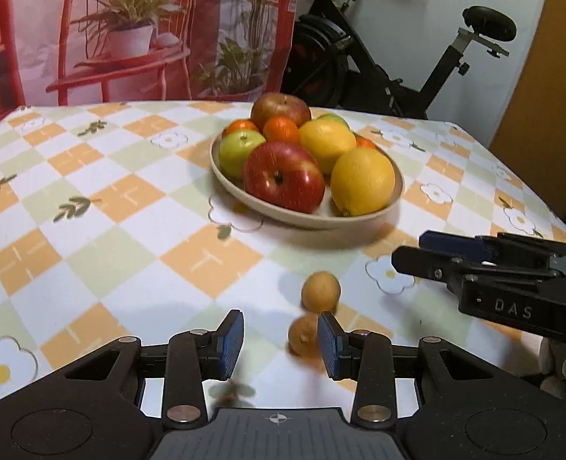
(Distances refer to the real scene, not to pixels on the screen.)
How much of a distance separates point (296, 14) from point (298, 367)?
4.786 ft

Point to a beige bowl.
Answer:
[395,195]

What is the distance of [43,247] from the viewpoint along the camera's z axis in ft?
0.698

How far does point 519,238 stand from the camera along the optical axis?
20.4cm

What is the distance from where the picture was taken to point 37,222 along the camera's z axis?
0.756ft

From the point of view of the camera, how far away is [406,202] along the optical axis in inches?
13.19

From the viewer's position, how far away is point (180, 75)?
90.1 centimetres

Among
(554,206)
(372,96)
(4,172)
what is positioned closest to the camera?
(4,172)

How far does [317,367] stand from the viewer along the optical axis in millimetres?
186

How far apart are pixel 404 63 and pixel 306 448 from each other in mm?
1588

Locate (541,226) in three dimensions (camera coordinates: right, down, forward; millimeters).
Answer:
(377, -9, 362)

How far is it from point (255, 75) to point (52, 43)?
2.611 ft

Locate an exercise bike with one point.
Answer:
(366,87)

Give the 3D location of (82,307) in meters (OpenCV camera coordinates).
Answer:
(-0.136, 0.051, 0.185)

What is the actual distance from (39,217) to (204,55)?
894 millimetres

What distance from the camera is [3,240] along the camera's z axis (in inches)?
8.15

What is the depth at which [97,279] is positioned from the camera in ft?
0.671

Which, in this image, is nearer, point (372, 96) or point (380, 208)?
point (380, 208)

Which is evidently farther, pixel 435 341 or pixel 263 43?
pixel 263 43
